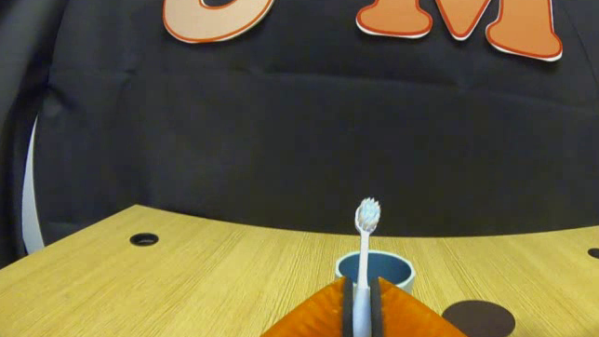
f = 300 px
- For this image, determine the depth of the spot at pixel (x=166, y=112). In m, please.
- About 0.549 m.
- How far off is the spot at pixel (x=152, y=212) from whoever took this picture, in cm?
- About 61.3 cm.
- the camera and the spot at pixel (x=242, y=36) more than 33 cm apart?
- Yes.
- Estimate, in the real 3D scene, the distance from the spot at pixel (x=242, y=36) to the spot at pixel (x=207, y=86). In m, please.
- About 0.118 m.
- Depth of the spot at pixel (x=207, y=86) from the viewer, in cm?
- About 51.3 cm.
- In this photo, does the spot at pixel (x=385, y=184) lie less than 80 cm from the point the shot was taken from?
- Yes.
